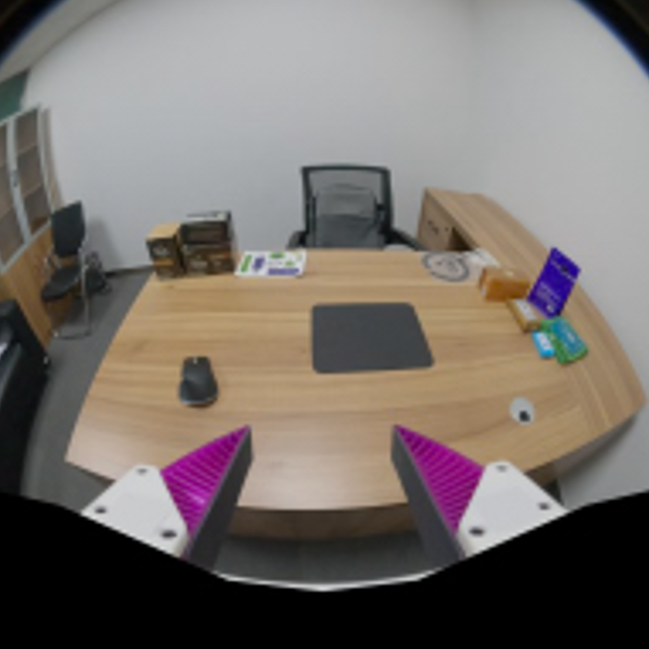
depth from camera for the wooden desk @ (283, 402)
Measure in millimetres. I'd say 532 millimetres.
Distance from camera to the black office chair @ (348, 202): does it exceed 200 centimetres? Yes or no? no
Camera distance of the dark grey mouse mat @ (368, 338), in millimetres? Close to 650 millimetres.
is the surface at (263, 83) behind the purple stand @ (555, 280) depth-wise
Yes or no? yes
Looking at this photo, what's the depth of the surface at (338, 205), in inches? Roughly 47.5 inches from the viewpoint.
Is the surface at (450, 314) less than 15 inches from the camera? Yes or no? no
